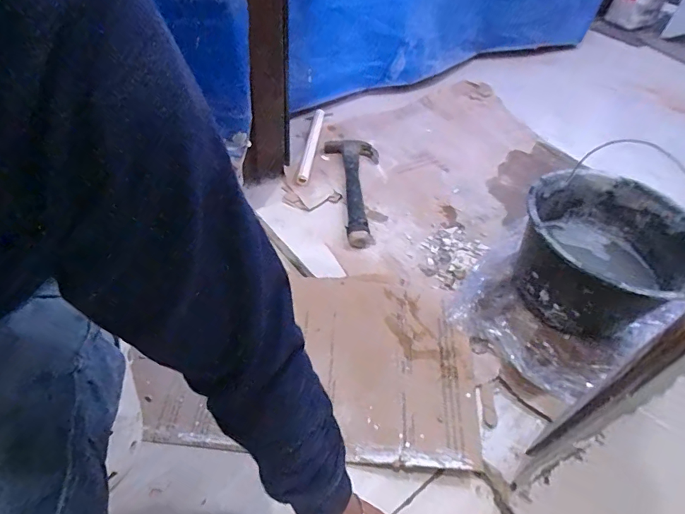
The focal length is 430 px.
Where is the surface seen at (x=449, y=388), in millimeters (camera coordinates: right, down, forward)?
(153, 188, 628)

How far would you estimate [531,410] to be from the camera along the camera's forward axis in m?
0.628

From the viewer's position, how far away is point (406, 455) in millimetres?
575

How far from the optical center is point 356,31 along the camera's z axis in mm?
1101

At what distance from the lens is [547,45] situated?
1469 millimetres

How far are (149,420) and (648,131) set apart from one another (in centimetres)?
149.7

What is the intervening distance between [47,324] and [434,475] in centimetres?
49.6

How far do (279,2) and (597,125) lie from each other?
43.42 inches

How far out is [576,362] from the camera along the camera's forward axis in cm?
67.4

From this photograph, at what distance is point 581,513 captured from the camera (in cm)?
46.2

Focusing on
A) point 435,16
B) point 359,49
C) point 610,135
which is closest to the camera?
point 359,49

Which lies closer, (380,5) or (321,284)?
(321,284)

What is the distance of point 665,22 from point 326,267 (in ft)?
5.829

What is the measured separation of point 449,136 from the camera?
1.133 metres

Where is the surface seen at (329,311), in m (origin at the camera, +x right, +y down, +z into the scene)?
(-0.021, 0.090, 0.717)

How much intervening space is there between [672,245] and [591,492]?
470mm

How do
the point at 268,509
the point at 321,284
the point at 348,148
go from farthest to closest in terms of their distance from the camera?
the point at 348,148 > the point at 321,284 > the point at 268,509

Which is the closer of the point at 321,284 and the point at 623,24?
the point at 321,284

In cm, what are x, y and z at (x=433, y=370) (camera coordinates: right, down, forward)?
(13.4, 16.9, 64.6)

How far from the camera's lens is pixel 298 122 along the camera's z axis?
43.45 inches

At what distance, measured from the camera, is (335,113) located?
1.134 metres

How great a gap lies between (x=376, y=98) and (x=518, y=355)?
823 millimetres

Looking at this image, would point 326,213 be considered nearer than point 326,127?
Yes
